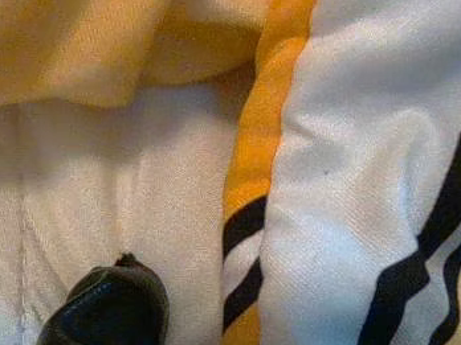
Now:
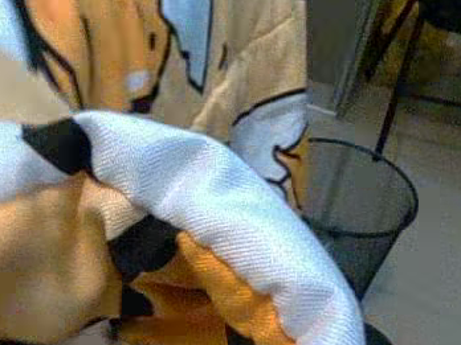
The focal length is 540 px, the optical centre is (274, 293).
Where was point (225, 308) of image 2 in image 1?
moved
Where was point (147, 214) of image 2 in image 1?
moved
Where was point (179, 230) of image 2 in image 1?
moved
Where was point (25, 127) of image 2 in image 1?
moved
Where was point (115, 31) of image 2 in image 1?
out of view
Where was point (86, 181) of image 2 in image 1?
moved
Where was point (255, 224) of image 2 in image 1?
moved
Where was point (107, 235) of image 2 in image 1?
moved
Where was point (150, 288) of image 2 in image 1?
on the gripper
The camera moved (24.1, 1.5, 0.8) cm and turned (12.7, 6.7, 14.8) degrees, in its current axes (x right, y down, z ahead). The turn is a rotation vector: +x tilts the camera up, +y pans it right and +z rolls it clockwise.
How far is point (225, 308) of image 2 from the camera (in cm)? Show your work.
In image 1: it moved, so can't triangulate
Estimated depth ≈ 7.3 cm
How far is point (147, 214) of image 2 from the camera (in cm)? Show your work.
In image 1: it moved, so can't triangulate
Estimated depth ≈ 8.3 cm
